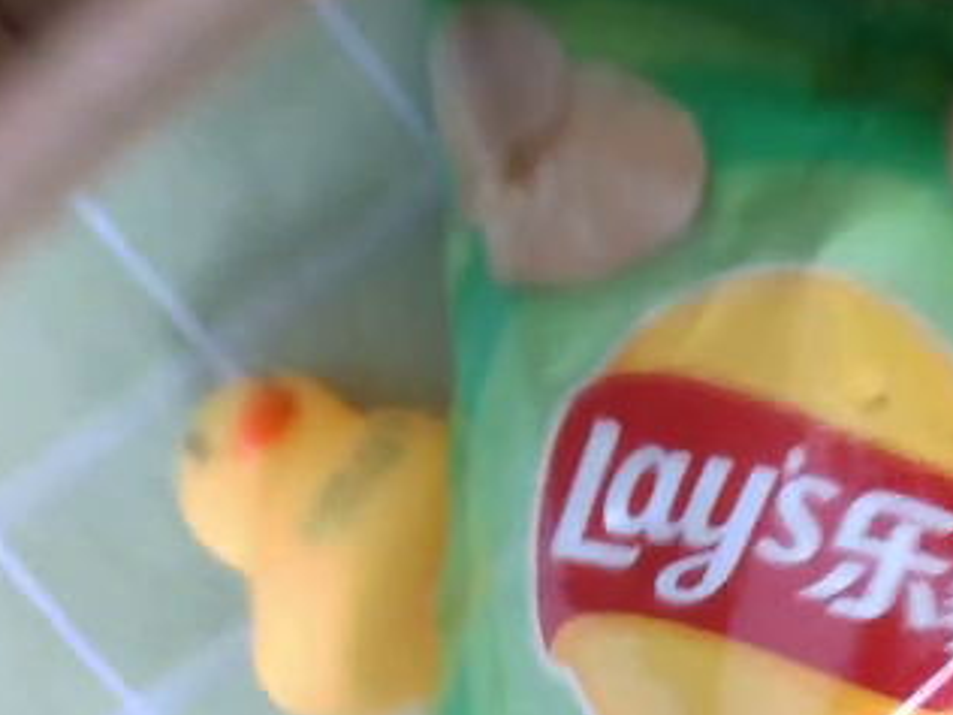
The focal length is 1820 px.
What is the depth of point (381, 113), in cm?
27.7
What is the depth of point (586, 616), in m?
0.21
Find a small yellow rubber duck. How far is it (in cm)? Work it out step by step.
Pixel: (321, 550)
Edges: (301, 713), (318, 382)
Apparent span = √((318 − 301)² + (713 − 382)²) = 331 px
Physical span ≈ 4.7 cm
Distance = focal length × physical span ÷ apparent span = 1820 × 4.7 ÷ 331 = 25.8 cm
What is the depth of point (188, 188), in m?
0.28
